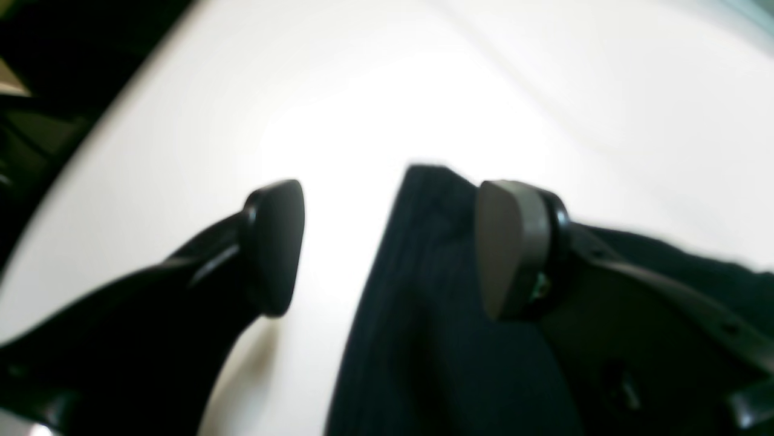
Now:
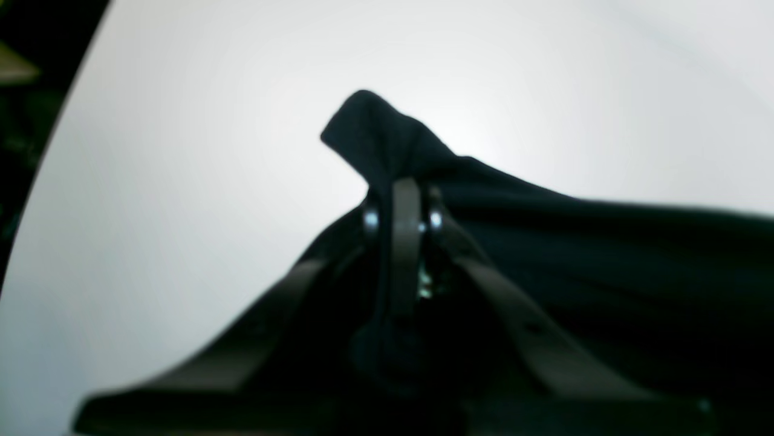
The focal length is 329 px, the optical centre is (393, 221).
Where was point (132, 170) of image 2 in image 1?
[121, 230]
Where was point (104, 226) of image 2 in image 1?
[80, 288]
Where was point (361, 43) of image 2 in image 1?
[367, 136]
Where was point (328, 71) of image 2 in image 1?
[334, 157]
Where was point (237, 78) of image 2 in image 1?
[245, 151]
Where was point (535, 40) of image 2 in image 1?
[517, 154]
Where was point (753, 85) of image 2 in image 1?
[687, 212]
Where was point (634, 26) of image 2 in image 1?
[595, 152]
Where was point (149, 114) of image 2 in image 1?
[148, 174]
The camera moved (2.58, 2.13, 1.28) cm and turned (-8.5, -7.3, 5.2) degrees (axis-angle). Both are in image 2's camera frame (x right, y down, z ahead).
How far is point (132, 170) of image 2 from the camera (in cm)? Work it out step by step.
In image 1: (121, 230)
Lens distortion: small
Without the rotation = (121, 230) rotated by (8.5, 7.3, -5.2) degrees = (184, 203)
Disparity in x = 184 − 132 = 52 px
Pixels from centre = 184 − 393 = -209 px
Depth = (focal length × move right − pixels from centre × move ahead) ÷ disparity = (329 × 2.58 − (-209) × 1.28) ÷ 52 = (848.82 − (-267.52)) ÷ 52 = 1116.34 ÷ 52 = 21.5 cm
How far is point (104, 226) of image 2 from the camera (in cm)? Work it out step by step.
In image 1: (80, 288)
Lens distortion: small
Without the rotation = (80, 288) rotated by (8.5, 7.3, -5.2) degrees = (161, 257)
Disparity in x = 161 − 104 = 57 px
Pixels from centre = 161 − 393 = -232 px
Depth = (focal length × move right − pixels from centre × move ahead) ÷ disparity = (329 × 2.58 − (-232) × 1.28) ÷ 57 = (848.82 − (-296.96)) ÷ 57 = 1145.78 ÷ 57 = 20.1 cm
